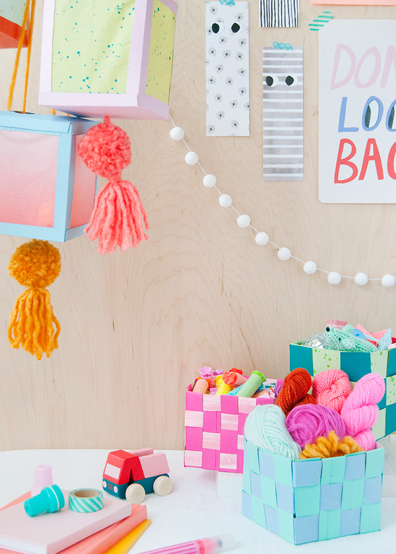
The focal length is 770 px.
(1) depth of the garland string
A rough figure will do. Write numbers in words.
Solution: one hundred twenty-two centimetres
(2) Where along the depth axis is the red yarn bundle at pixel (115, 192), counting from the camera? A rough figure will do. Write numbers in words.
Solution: ninety-nine centimetres
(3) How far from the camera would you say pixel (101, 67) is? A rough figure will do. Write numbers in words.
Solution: ninety-five centimetres
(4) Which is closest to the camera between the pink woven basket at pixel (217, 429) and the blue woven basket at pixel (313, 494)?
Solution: the blue woven basket
